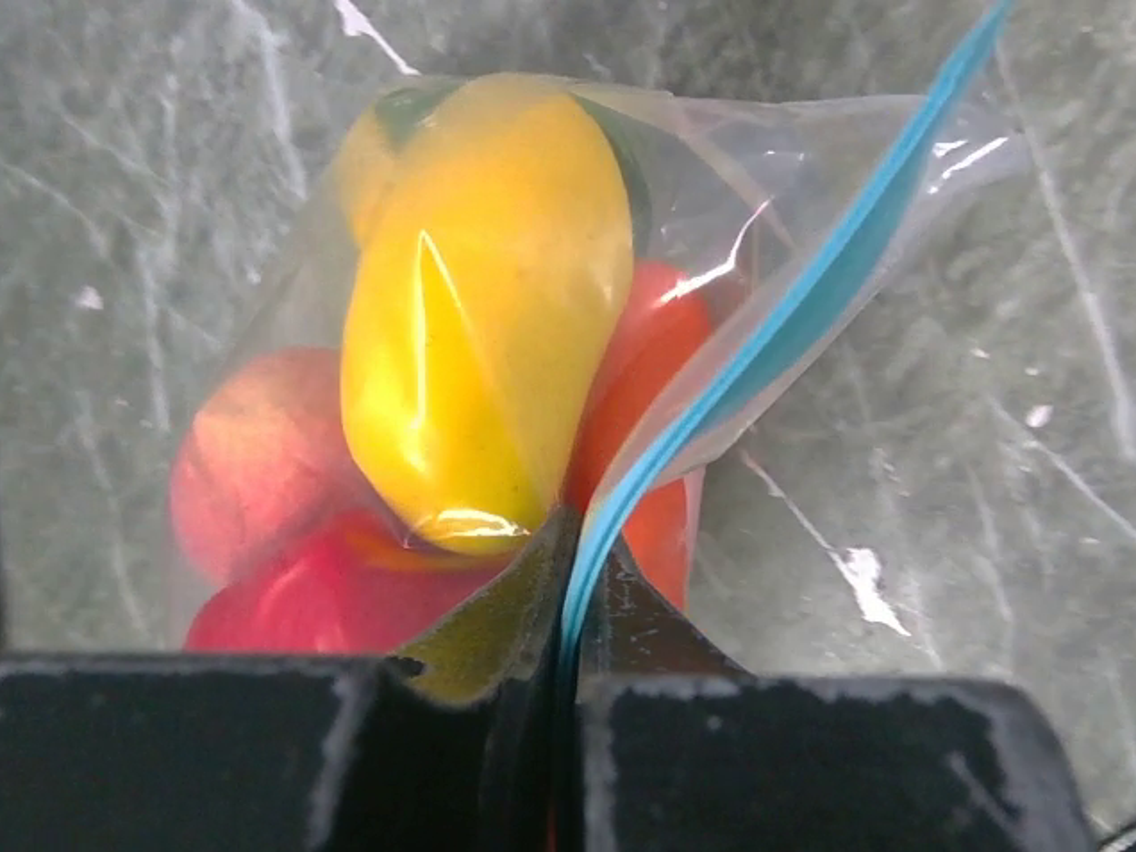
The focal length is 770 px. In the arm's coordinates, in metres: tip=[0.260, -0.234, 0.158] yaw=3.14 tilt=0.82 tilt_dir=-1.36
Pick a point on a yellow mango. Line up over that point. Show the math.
Yellow mango: at (493, 272)
Spot straight below the gripper: (687, 447)
Gap right in the image ≈ -0.022 m
Gap up in the image ≈ 0.050 m
Image right, in the arm's axes = (cos(yaw), sin(yaw)) = (cos(3.14), sin(3.14)) = (-1.000, 0.002)
Image up, in the arm's axes = (-sin(yaw), cos(yaw)) = (-0.002, -1.000)
Move = gap right × image right + gap up × image up = -0.022 × (-1.000, 0.002) + 0.050 × (-0.002, -1.000) = (0.022, -0.050) m
Goal = tip + move = (0.260, -0.234) + (0.022, -0.050) = (0.282, -0.284) m
Distance to move = √(0.022² + (-0.050)²) = 0.055 m
Already lined up (within 0.02 m)? 0.055 ≥ 0.02, so no
